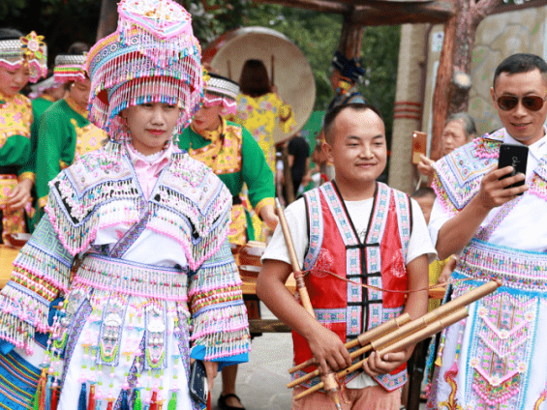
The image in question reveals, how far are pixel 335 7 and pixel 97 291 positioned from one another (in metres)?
5.41

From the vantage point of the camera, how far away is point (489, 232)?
8.98ft

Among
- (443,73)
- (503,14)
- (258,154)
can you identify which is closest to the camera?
(258,154)

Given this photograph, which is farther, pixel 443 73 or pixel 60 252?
pixel 443 73

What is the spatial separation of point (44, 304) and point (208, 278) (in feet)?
1.71

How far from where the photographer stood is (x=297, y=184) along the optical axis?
12.7 m

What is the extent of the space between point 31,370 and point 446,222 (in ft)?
4.83

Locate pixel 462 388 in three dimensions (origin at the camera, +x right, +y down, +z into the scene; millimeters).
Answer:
(676, 659, 2696)

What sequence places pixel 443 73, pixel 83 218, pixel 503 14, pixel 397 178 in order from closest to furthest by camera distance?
pixel 83 218 < pixel 443 73 < pixel 503 14 < pixel 397 178

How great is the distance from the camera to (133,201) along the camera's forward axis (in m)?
2.50

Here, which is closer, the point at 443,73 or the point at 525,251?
the point at 525,251

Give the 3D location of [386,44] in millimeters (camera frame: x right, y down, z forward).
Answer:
(3196, -4527, 21488)

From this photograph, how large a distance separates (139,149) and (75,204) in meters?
0.28

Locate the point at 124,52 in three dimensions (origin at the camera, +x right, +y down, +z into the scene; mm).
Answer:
(-467, -483, 2507)

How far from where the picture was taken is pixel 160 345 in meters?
2.49

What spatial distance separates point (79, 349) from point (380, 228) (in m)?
1.02

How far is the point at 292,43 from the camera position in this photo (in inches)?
291

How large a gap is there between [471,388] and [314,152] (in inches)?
329

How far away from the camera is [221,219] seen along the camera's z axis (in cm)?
266

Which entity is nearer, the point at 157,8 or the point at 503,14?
the point at 157,8

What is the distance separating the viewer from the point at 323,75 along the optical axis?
72.7ft

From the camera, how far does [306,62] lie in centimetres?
753

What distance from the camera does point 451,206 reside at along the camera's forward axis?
2821 mm
